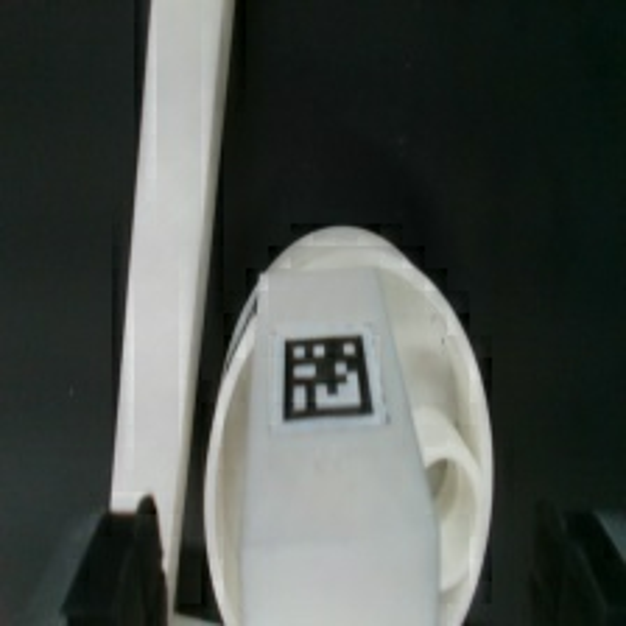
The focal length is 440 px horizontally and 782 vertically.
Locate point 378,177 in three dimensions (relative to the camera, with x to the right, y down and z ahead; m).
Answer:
(0.024, -0.029, 0.172)

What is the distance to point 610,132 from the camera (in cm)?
17.8

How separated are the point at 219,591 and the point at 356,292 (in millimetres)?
80

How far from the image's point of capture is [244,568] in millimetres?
76

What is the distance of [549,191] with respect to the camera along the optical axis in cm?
17.9

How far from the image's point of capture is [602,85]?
175mm

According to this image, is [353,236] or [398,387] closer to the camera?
[398,387]

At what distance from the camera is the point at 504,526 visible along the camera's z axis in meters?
0.196

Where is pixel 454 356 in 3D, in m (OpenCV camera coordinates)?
(0.051, 0.010, 0.166)

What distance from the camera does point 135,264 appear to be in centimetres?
13.7

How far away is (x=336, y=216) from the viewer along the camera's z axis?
0.566 feet

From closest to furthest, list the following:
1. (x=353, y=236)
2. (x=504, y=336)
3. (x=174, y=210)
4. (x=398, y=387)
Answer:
(x=398, y=387), (x=174, y=210), (x=353, y=236), (x=504, y=336)

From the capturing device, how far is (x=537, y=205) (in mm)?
179

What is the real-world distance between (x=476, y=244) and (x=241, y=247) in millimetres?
94

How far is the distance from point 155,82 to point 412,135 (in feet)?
0.307

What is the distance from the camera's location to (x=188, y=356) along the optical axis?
14.3cm

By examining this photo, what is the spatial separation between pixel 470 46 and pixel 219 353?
0.118 m

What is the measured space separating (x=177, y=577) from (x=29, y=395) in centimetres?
7.0

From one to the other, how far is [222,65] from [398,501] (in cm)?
9.9

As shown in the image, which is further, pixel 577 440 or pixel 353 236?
pixel 577 440

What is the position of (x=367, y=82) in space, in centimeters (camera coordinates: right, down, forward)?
(1.9, -4.8, 16.7)

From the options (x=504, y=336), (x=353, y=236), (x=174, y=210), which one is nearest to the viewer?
(x=174, y=210)

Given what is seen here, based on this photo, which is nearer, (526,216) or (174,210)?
(174,210)
